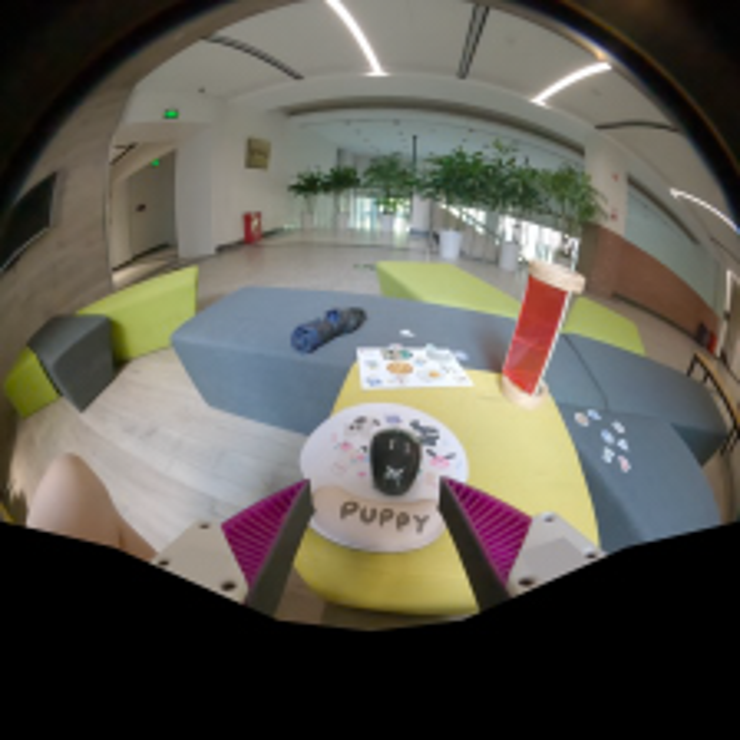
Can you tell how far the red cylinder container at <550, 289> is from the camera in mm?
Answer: Somewhere near 379 mm.
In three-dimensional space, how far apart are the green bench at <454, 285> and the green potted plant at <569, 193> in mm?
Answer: Looks like 3633 mm.
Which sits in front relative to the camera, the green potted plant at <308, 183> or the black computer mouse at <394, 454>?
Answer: The black computer mouse is closer.
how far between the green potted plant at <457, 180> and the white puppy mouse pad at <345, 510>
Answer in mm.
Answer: That's roughly 4069 mm.
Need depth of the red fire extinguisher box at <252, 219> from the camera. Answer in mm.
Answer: The red fire extinguisher box at <252, 219> sits about 4537 mm away.
